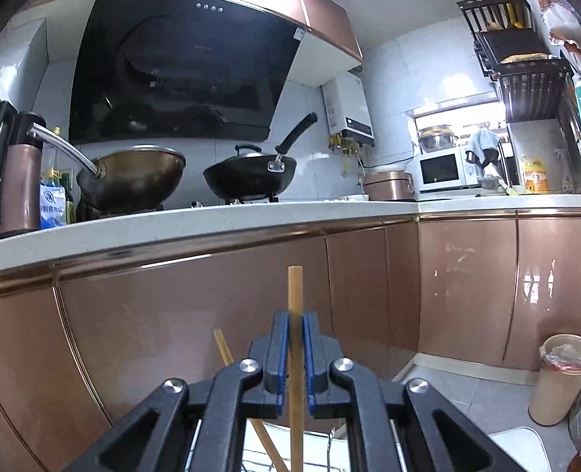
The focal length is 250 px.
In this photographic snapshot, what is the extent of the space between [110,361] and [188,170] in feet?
2.598

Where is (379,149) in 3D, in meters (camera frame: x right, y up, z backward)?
(0.617, 0.609, -1.565)

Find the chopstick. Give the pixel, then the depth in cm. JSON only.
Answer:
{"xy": [295, 299], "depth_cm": 12.3}

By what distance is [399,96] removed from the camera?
1.394 metres

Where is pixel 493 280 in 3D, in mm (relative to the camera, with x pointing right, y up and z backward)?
(779, -156, -696)

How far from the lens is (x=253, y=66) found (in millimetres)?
810

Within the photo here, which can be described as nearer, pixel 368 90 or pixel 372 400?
pixel 372 400

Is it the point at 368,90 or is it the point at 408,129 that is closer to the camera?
the point at 408,129

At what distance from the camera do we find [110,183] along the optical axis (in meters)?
0.443

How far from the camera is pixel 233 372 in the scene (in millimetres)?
76

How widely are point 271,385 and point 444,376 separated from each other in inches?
47.14

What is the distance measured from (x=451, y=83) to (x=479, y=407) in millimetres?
1775

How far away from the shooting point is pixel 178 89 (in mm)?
719

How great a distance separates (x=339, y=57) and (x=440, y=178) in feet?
3.003

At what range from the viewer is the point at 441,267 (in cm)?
88.1

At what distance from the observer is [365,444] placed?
0.143 ft

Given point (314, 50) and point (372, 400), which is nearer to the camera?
point (372, 400)

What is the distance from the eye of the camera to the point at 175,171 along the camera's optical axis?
563 mm
